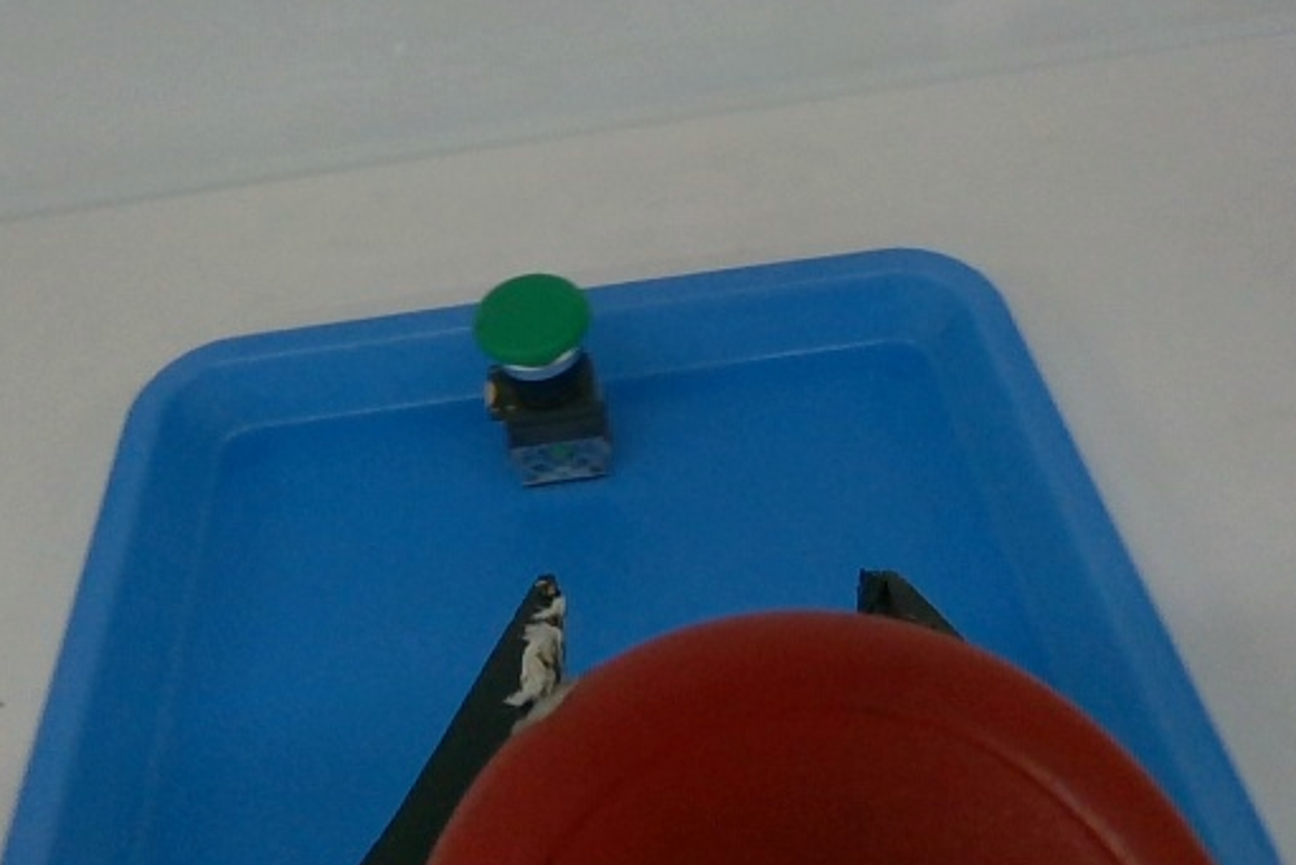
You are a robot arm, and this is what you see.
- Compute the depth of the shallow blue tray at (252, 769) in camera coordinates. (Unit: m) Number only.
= 0.319
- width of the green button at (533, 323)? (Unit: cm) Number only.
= 3.7
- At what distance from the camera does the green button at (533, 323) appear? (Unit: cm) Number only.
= 32.8
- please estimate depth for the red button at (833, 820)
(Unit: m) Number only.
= 0.063
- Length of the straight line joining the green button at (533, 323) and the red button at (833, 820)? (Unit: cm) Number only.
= 27.3
